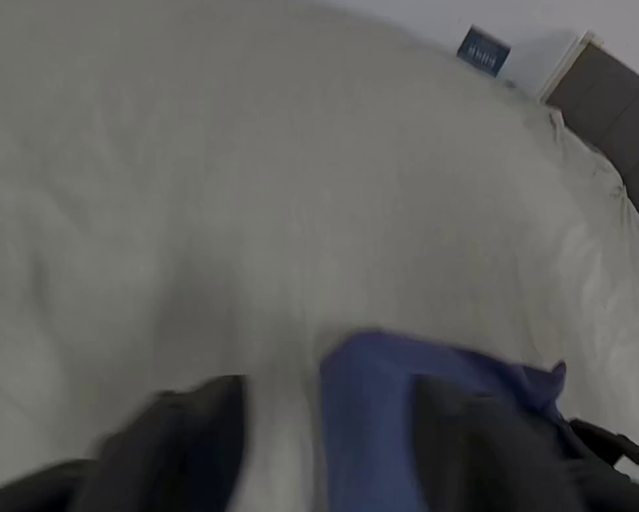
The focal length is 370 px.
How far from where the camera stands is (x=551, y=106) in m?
1.014

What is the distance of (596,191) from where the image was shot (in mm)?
660

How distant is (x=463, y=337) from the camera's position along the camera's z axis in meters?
0.296

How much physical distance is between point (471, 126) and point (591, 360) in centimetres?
42.8

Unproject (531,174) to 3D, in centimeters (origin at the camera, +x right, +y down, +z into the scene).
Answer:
(36.5, -13.3, 56.2)

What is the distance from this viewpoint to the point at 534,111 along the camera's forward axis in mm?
875

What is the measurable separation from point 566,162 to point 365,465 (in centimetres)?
79.2

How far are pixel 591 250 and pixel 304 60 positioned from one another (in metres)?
0.538

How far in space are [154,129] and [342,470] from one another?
29.8 centimetres

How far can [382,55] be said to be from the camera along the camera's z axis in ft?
2.179

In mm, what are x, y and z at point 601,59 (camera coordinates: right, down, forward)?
(880, -587, 823)

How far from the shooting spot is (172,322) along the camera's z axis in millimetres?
209

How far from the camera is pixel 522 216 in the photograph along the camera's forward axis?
1.514ft

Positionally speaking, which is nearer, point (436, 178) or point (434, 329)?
point (434, 329)

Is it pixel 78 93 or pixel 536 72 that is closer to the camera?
pixel 78 93

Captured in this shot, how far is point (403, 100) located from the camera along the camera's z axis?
541 millimetres

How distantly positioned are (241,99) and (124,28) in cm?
20.9

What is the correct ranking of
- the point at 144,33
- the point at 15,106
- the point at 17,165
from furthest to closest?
the point at 144,33 > the point at 15,106 > the point at 17,165

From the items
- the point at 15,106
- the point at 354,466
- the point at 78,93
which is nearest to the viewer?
the point at 354,466

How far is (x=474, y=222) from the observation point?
40.3 centimetres

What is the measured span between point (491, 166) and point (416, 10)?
745 mm

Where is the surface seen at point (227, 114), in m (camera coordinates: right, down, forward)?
(-0.093, -0.140, 0.346)

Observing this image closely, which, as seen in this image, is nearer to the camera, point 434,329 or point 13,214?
point 13,214
